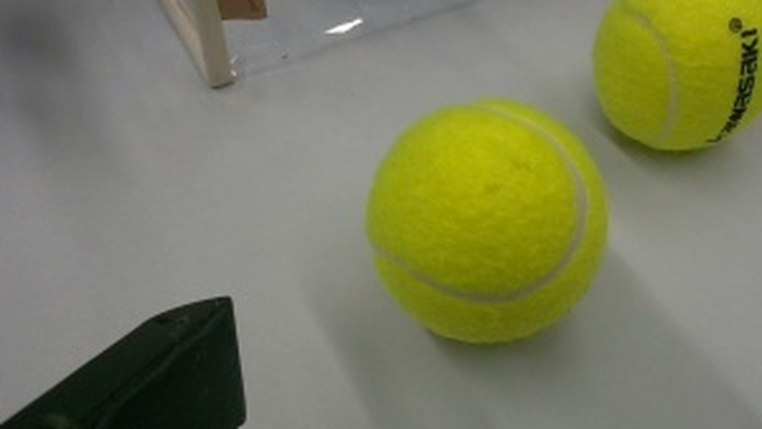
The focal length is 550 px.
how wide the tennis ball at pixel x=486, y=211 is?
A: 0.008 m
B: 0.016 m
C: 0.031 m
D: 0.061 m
D: 0.061 m
